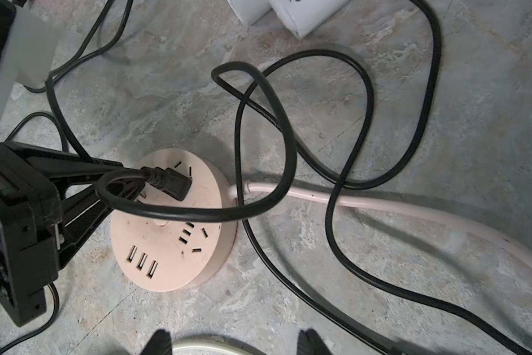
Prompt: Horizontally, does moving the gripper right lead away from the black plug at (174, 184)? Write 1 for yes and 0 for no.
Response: 1

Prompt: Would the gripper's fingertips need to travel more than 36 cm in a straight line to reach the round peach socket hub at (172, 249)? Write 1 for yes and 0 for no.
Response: 0

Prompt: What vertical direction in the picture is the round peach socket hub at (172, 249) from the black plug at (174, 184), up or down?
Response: Down

